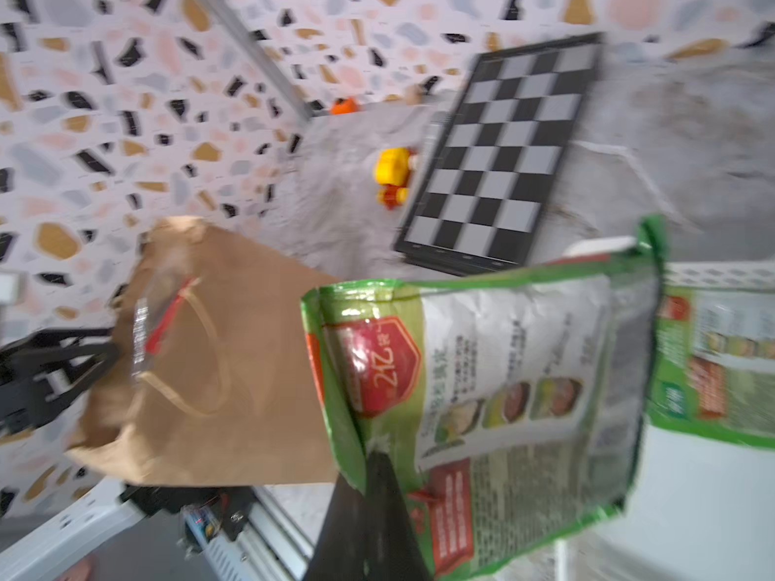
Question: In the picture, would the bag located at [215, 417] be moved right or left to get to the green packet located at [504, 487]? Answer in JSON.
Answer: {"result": "right"}

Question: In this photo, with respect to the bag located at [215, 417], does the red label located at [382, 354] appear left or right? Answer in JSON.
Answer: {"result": "right"}

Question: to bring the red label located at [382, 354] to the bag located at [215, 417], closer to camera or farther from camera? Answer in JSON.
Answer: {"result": "farther"}

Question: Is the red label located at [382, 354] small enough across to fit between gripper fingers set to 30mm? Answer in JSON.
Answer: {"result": true}

